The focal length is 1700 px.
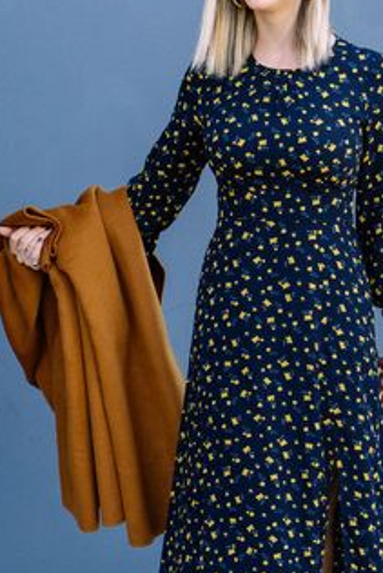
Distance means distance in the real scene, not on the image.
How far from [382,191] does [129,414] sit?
0.75 metres

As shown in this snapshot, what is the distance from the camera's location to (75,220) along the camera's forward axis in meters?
3.73

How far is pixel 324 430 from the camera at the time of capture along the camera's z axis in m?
3.57

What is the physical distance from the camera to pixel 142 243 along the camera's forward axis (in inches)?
150

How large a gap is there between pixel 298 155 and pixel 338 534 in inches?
32.3

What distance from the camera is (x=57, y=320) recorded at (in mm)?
3817

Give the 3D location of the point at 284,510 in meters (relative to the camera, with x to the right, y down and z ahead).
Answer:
(0.19, 0.47, 3.54)

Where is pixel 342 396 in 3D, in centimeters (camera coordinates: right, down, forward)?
(32, 23, 356)

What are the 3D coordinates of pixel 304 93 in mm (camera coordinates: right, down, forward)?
(236, -405, 3568)

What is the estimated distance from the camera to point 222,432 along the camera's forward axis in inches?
141

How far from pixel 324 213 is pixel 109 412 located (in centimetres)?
65

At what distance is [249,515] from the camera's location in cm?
355

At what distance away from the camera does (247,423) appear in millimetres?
3556

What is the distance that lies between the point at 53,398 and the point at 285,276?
65cm

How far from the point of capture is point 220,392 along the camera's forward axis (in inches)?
141

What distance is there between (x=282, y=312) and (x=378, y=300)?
0.33 metres

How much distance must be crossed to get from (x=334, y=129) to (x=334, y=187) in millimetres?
138

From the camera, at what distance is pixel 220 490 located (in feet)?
11.7
